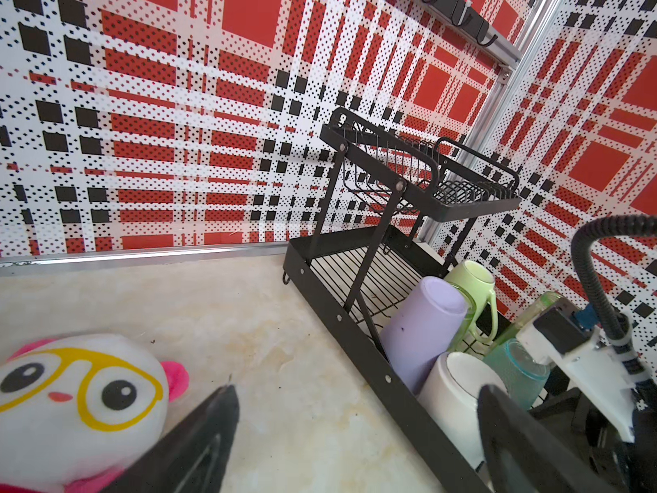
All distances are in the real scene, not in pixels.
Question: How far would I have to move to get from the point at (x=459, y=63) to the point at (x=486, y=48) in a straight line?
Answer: Roughly 53 millimetres.

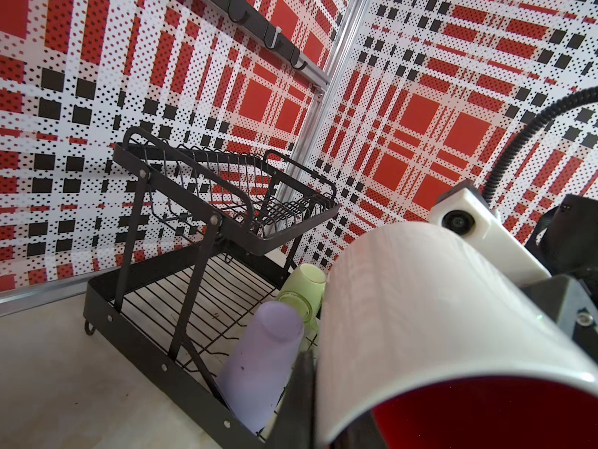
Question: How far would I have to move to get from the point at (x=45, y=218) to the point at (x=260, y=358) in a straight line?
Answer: Roughly 376 millimetres.

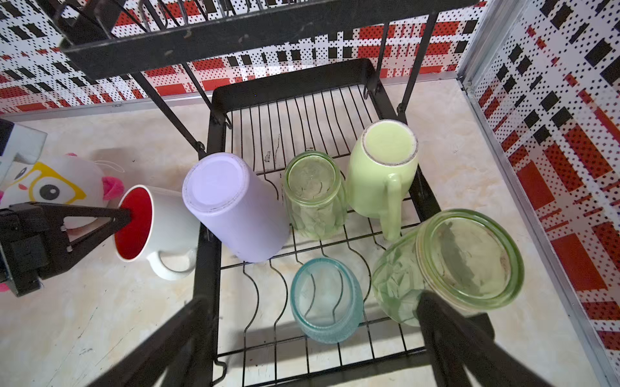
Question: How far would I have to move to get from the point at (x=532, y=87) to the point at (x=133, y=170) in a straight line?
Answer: Roughly 709 millimetres.

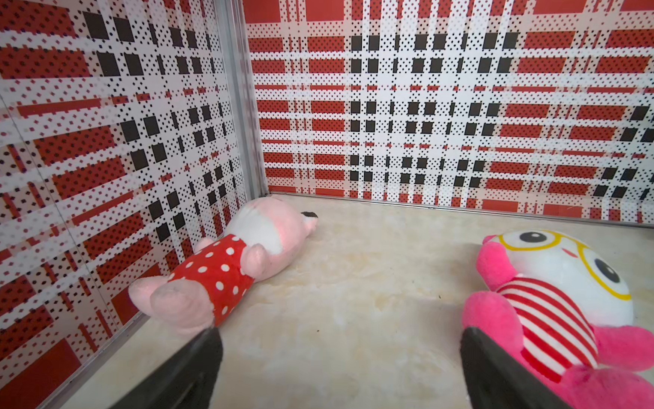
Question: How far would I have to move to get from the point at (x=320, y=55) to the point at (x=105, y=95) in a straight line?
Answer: Roughly 322 millimetres.

